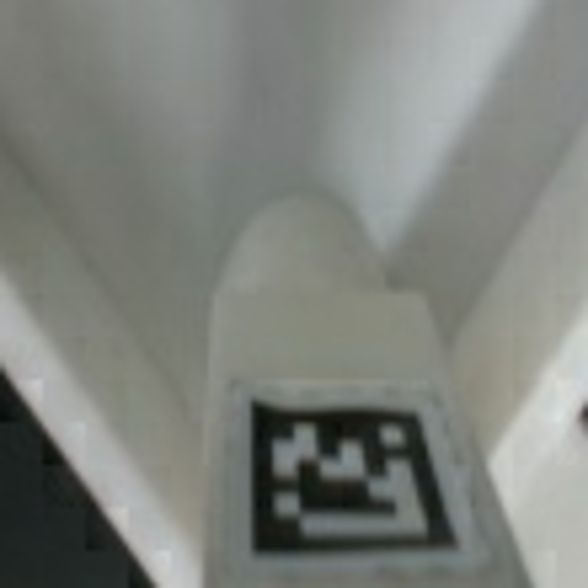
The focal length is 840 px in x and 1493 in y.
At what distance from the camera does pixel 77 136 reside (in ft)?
0.459

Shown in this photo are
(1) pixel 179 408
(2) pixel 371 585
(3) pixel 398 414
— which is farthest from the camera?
(1) pixel 179 408

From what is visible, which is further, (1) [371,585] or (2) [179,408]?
(2) [179,408]

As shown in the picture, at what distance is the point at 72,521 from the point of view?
0.157 m

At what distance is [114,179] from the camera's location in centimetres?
14.2

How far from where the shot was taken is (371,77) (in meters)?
0.142

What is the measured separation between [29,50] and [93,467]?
43 millimetres

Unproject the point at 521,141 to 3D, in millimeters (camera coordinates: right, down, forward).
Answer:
(38, -14, 145)

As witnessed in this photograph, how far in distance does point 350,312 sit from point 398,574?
0.039m

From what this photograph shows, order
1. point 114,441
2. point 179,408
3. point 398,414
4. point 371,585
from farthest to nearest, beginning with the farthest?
point 179,408
point 114,441
point 398,414
point 371,585

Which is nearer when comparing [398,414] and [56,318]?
[398,414]

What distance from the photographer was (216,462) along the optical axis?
0.297 ft

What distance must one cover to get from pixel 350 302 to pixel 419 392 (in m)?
0.018

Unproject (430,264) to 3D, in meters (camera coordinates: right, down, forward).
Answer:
(0.023, -0.003, 0.148)

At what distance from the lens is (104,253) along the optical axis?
14.4cm

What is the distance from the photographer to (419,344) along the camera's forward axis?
112mm

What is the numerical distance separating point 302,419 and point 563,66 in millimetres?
69

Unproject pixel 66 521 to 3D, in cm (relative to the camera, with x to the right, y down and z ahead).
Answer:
(-4.3, 2.4, 15.7)

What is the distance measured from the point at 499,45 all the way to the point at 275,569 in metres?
0.081

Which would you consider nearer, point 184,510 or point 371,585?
point 371,585

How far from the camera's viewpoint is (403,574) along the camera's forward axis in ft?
0.263

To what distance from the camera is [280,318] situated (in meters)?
0.114
